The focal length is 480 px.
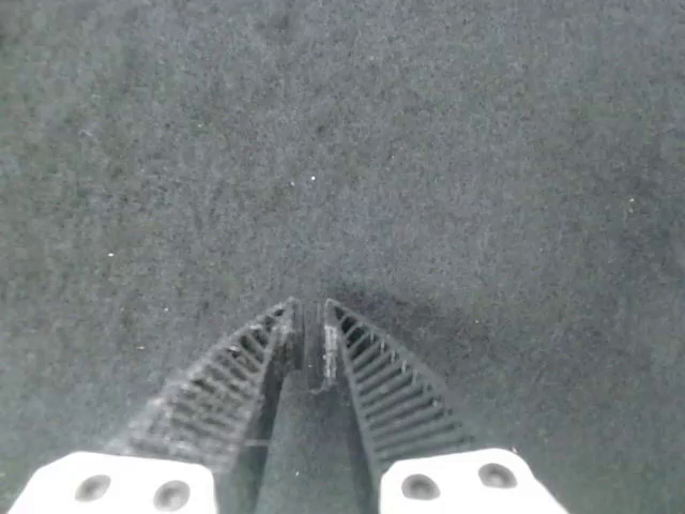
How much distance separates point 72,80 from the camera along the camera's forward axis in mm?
132

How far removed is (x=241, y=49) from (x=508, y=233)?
0.300 ft

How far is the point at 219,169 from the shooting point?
133mm

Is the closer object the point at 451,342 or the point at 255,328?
the point at 255,328

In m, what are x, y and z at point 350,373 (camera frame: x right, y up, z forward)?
(-0.001, -0.025, 0.103)

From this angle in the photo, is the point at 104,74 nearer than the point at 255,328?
No

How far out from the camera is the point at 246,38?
136 millimetres

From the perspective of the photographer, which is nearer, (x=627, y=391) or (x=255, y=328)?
(x=255, y=328)

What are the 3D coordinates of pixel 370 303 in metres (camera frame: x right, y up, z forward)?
(0.005, -0.013, 0.134)

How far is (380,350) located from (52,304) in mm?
88

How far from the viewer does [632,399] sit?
0.450 feet

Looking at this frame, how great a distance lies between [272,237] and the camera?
0.436ft

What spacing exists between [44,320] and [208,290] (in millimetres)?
43

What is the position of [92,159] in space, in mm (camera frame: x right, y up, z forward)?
(-71, 27, 131)

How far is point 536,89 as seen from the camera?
0.141 meters

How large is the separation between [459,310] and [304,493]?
0.064m

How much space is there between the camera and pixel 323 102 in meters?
0.136

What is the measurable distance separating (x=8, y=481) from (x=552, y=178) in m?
0.169

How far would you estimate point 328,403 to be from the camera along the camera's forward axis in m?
0.129

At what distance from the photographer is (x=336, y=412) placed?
0.129 meters

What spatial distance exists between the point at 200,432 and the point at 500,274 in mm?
89
